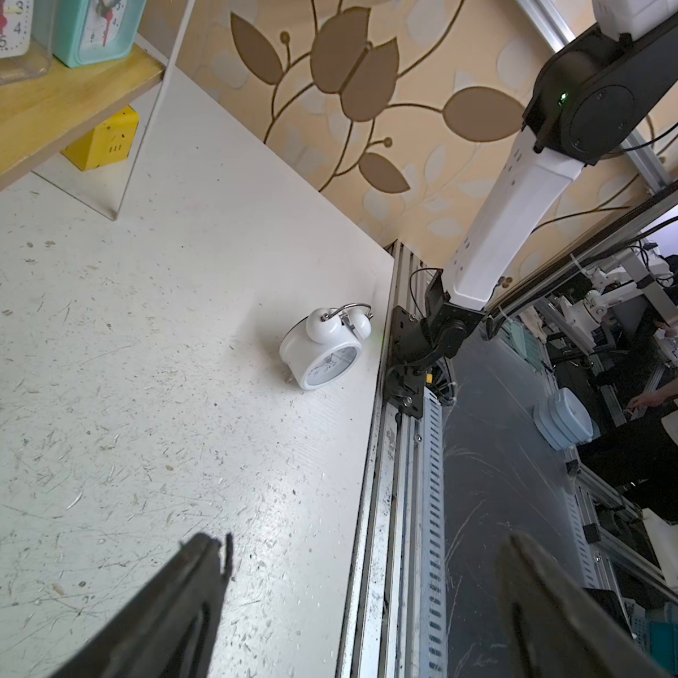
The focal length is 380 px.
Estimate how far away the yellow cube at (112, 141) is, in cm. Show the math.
Physical size: about 7.4 cm
Opposite edges: (76, 165), (137, 125)
Size in pixels = sqrt((137 - 76)^2 + (165 - 125)^2) = 73 px
Depth = focal length * physical size / size in pixels = 380 * 7.4 / 73 = 38.5 cm
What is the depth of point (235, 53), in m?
0.653
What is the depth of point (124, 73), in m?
0.265
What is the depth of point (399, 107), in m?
0.669
